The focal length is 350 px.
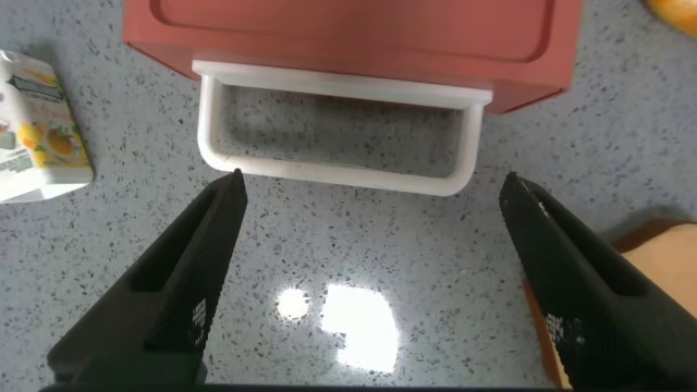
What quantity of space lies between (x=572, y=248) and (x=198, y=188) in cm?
21.7

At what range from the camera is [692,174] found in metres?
0.23

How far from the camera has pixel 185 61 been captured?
17.5 centimetres

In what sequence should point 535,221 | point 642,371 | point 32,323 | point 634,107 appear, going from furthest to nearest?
1. point 32,323
2. point 634,107
3. point 535,221
4. point 642,371

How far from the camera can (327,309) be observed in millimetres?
240

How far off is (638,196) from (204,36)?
273mm

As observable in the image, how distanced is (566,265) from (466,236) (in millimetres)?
153

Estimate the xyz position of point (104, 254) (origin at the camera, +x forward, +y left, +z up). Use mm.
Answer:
(241, 166, -37)

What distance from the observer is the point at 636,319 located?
0.07m

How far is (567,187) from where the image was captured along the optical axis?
0.753 ft

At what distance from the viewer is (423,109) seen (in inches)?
8.99

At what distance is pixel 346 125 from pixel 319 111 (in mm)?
20

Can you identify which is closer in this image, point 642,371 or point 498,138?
point 642,371

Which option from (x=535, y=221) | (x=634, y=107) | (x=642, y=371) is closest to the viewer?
(x=642, y=371)

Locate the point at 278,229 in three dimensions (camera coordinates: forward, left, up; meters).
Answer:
(0.237, 0.045, -0.020)

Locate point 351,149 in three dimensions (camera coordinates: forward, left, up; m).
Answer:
(0.232, -0.004, 0.033)

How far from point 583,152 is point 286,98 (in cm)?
19.6

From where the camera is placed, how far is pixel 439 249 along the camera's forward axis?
0.23m

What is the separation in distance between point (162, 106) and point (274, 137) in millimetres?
78

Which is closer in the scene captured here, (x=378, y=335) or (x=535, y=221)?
(x=535, y=221)

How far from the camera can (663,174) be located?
227mm

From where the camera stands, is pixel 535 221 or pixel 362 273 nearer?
pixel 535 221

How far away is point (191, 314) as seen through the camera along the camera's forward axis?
8.1cm
